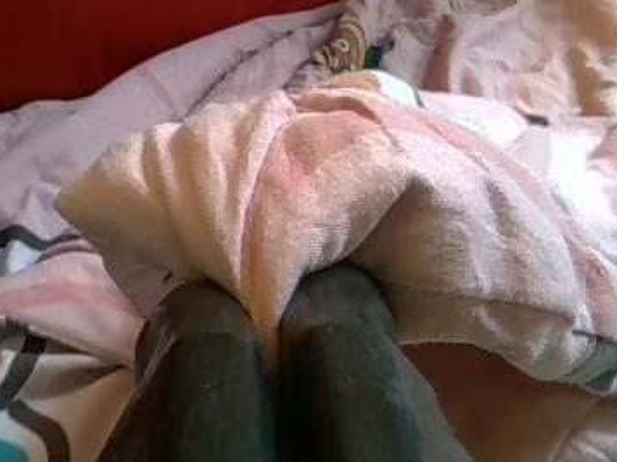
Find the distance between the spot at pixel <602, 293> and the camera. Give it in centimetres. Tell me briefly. In this image, the depth of the spot at pixel <602, 293> is roughly 12.8 cm.
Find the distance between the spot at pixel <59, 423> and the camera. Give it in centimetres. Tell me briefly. In this image, the depth of the spot at pixel <59, 423> is roughly 30.5 cm.
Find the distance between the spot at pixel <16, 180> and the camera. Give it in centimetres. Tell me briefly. In this image, the depth of the spot at pixel <16, 180> is roughly 39.0 cm.
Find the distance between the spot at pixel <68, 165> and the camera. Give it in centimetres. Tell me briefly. In this image, the depth of the spot at pixel <68, 165> is roughly 40.8 cm.
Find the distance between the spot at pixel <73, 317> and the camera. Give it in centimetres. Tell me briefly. In this image, the depth of the spot at pixel <73, 317> is roughly 32.5 cm.
